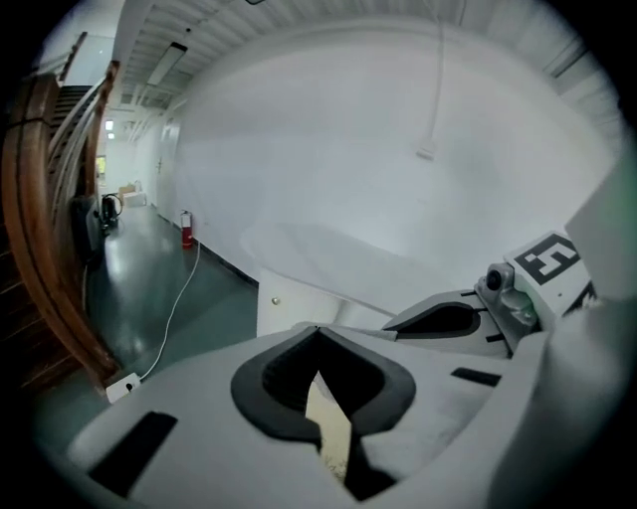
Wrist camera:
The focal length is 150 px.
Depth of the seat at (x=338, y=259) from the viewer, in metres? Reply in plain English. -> The seat at (x=338, y=259) has a depth from the camera of 0.515 m.
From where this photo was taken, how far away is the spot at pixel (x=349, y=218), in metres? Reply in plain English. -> In camera coordinates, the spot at pixel (x=349, y=218) has a depth of 0.833 m.
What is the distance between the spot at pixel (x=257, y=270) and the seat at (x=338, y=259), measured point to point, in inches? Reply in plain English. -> Taking depth into account, the spot at pixel (x=257, y=270) and the seat at (x=338, y=259) are 38.0 in apart.
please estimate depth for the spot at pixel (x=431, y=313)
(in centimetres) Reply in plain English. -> Measured from the camera, the spot at pixel (x=431, y=313) is 11.6 cm away.
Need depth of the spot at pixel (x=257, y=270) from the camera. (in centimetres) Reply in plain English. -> The distance from the camera to the spot at pixel (x=257, y=270) is 126.2 cm.
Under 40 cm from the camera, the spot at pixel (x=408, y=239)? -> No.
